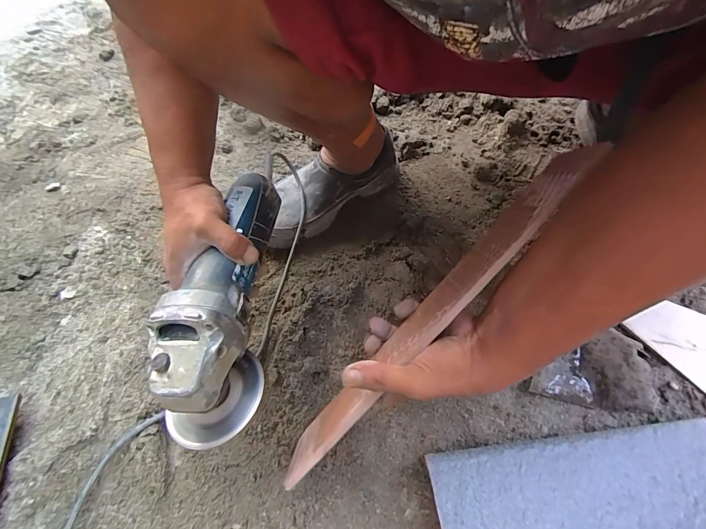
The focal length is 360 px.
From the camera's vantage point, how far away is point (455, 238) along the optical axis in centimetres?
56.9

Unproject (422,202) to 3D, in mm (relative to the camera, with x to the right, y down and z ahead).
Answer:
(116, -104, 608)

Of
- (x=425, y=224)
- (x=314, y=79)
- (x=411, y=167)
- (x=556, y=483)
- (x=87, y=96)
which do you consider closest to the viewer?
(x=314, y=79)

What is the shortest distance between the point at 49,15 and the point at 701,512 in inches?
63.32

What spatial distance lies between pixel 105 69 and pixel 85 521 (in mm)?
969

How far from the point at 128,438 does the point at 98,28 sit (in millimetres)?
1099

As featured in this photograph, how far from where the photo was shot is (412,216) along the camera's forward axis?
588mm

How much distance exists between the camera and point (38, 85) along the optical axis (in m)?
0.86

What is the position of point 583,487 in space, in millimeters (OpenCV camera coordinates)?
(201, 195, 317)

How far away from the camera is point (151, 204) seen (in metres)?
0.65

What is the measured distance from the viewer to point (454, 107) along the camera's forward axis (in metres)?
0.70

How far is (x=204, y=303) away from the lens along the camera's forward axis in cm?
30.0

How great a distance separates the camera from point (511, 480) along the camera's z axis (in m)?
0.33

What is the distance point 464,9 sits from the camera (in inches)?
6.72

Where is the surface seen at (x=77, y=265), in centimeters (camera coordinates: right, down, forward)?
(-43.6, 0.2, 57.5)

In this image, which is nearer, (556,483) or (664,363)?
(556,483)

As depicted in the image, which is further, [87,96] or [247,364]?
[87,96]

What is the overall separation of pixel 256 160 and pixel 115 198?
0.854 ft

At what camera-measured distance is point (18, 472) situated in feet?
1.27

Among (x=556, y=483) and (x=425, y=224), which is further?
(x=425, y=224)

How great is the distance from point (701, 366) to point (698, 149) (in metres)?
0.31

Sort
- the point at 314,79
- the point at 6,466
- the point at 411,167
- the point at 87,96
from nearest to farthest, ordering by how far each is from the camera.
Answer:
the point at 314,79 → the point at 6,466 → the point at 411,167 → the point at 87,96

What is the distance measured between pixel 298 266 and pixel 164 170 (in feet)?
0.79
